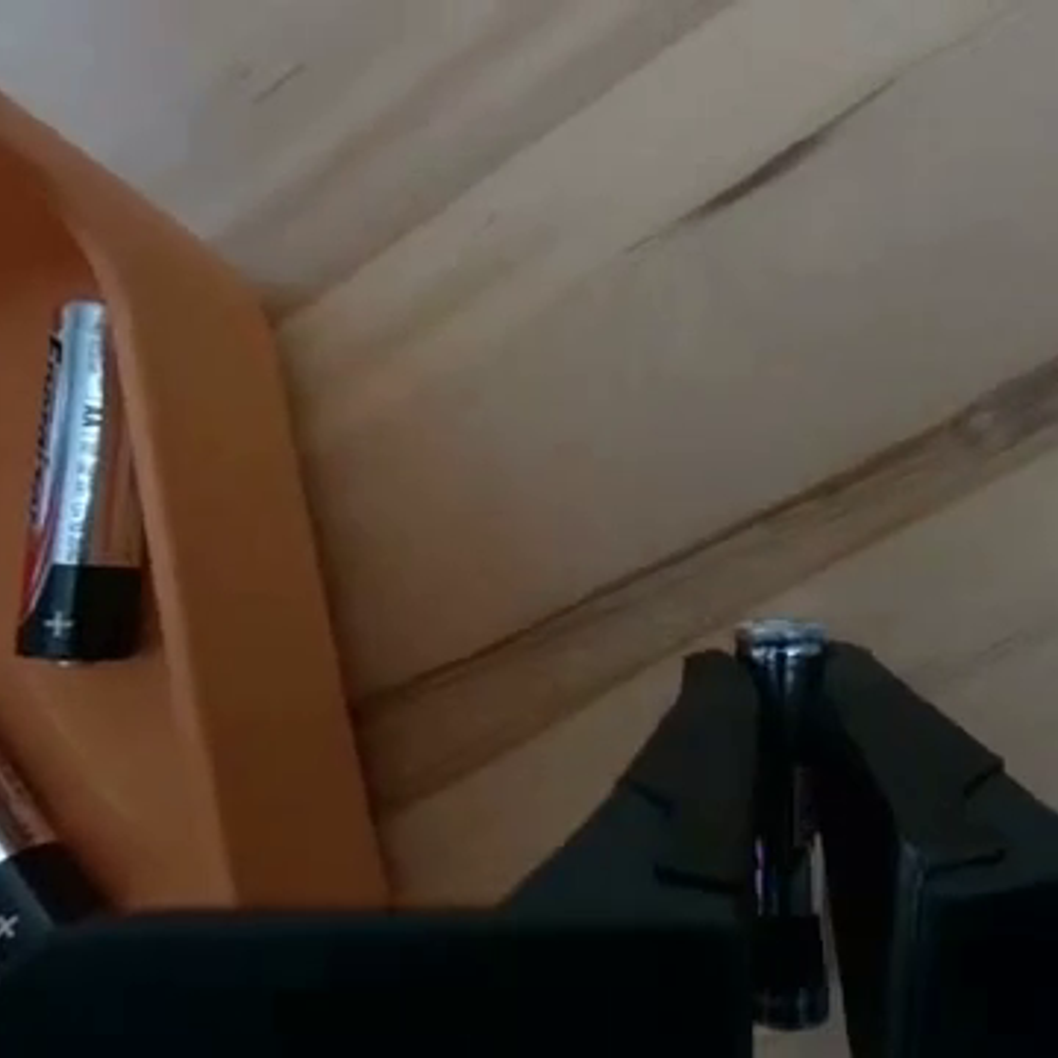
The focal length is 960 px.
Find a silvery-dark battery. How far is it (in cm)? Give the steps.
Position in the image: (80, 601)
Endpoints: (77, 660), (92, 305)
Apparent size = √((92 − 77)² + (660 − 305)²) = 355 px
True size ≈ 4.9 cm
Depth = focal length × true size ÷ apparent size = 960 × 4.9 ÷ 355 = 13.3 cm
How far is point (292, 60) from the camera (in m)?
0.130
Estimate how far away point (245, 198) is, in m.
0.131
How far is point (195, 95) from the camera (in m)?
0.134
